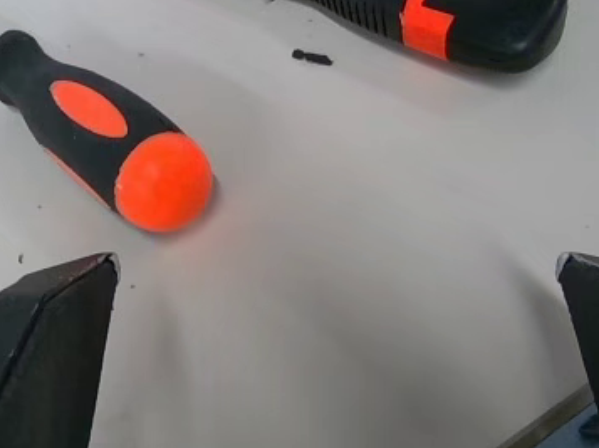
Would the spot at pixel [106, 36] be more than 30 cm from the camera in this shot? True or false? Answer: false
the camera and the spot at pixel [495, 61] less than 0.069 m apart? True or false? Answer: false
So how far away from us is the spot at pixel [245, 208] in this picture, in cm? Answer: The spot at pixel [245, 208] sits about 13.9 cm away.
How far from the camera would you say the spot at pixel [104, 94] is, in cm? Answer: Looks like 14.7 cm.
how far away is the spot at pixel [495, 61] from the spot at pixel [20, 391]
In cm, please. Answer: My estimate is 11.9 cm.
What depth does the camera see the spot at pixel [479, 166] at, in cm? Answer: Maybe 13.6 cm.
